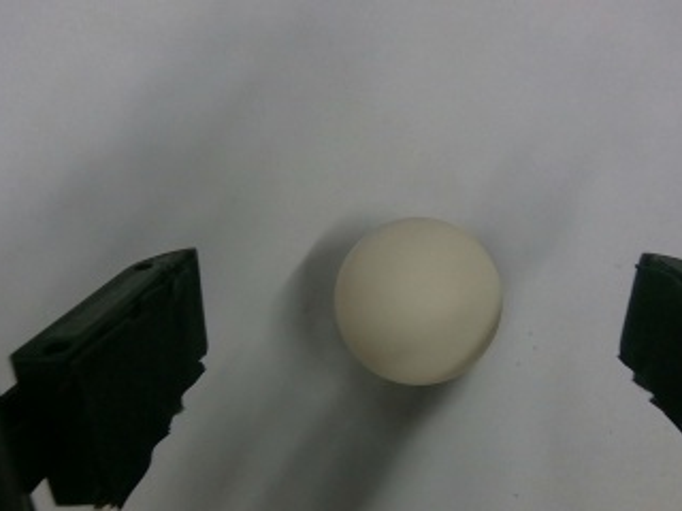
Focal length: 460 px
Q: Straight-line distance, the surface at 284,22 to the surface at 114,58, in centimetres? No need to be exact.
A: 5 centimetres
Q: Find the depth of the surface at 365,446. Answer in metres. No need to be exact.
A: About 0.13 metres from the camera.
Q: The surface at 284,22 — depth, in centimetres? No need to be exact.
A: It's 14 centimetres away.
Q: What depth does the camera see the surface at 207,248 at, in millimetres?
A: The camera is 132 millimetres from the surface at 207,248.
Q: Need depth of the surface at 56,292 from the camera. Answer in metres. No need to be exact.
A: Roughly 0.13 metres from the viewpoint.
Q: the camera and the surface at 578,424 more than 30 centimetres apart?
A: no
